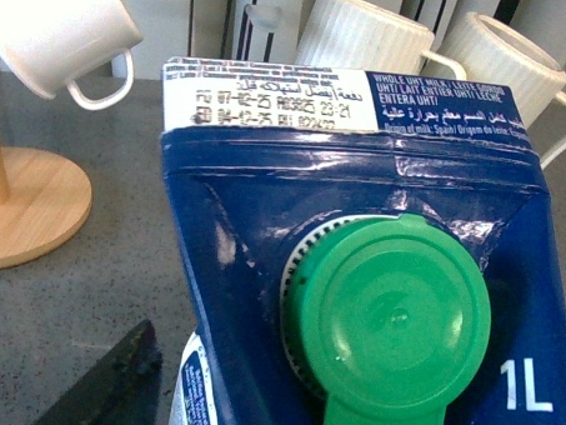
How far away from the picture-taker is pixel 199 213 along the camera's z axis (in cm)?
7.2

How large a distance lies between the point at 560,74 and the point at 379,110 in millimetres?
259

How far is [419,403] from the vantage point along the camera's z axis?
0.219 feet

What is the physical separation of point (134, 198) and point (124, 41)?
13.2 cm

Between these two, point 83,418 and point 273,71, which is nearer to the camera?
point 83,418

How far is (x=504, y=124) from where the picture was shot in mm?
94

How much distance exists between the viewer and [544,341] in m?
0.07

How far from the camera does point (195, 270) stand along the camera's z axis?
0.223ft

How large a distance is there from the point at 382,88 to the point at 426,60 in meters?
0.22

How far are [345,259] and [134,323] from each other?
0.789ft

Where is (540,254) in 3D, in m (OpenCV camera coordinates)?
(0.040, 0.006, 0.078)

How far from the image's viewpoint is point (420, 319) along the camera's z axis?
7.0 cm

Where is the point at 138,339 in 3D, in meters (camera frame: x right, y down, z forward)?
(-0.026, 0.022, 0.086)

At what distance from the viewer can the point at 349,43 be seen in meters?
0.28

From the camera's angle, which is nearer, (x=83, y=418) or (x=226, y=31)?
(x=83, y=418)

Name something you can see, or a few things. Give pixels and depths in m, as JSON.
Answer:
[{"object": "small plain white cup", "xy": [53, 13], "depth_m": 0.244}]

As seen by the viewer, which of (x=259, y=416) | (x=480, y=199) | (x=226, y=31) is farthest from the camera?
(x=226, y=31)

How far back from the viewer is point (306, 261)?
0.07 m
